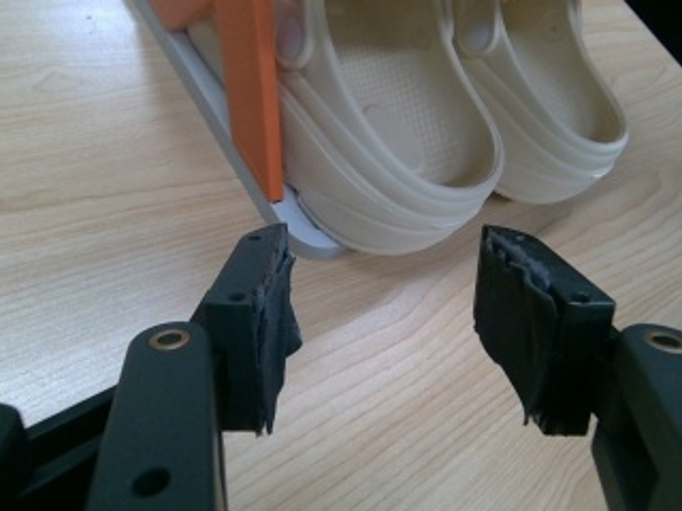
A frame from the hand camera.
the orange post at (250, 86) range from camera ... 18.6 cm
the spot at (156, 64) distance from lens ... 23.5 cm
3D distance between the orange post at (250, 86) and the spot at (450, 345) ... 15.0 cm
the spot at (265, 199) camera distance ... 21.1 cm
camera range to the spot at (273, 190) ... 20.5 cm
